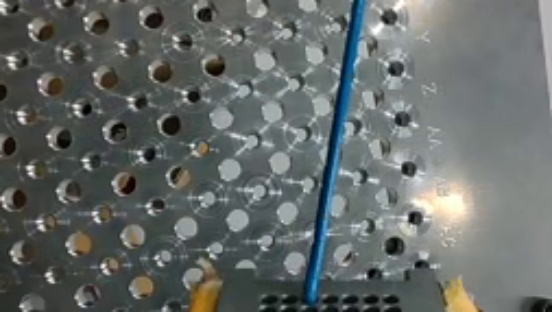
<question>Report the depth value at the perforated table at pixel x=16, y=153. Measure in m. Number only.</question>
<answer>0.251</answer>
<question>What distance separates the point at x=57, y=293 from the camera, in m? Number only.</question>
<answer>0.250</answer>
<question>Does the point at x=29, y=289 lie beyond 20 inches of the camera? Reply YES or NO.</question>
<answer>NO</answer>
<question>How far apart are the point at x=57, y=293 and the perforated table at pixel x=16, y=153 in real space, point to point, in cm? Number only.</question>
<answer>5.4</answer>
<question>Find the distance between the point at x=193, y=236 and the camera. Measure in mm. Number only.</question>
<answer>254</answer>
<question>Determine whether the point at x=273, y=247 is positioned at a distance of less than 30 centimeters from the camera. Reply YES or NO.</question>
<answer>YES</answer>
